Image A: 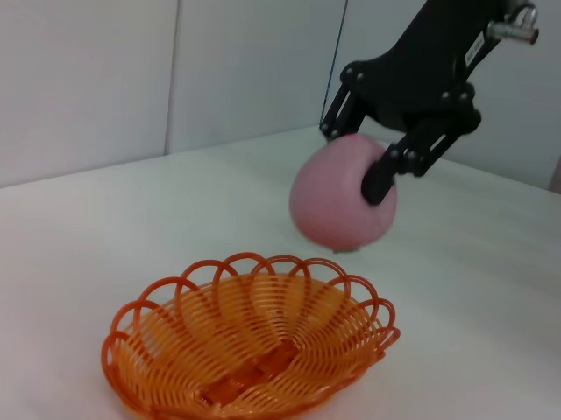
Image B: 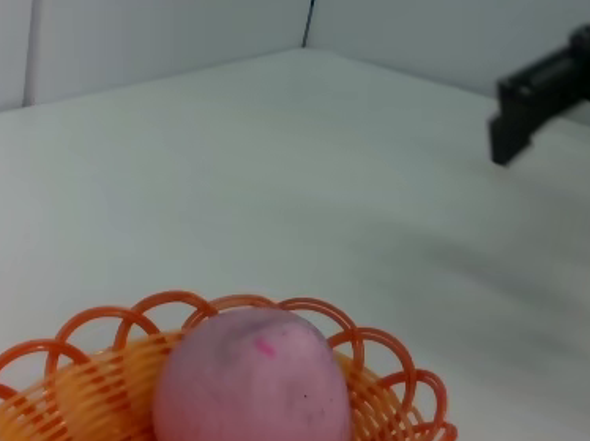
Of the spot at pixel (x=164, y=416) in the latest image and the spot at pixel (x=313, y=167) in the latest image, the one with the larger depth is the spot at pixel (x=313, y=167) in the latest image.
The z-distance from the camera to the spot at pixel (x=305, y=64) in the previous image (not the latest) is 80.2 cm.
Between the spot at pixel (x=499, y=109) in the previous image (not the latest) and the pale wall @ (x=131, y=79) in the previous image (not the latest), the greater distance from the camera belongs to the spot at pixel (x=499, y=109) in the previous image (not the latest).
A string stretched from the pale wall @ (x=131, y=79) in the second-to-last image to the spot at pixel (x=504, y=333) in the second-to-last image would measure 41.1 cm.
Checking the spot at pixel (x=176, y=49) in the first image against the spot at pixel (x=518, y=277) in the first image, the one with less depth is the spot at pixel (x=518, y=277) in the first image.
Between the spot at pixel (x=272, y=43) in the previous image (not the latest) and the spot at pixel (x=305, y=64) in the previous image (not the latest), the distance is 10.3 cm.
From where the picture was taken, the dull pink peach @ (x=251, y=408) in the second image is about 28.5 cm away.
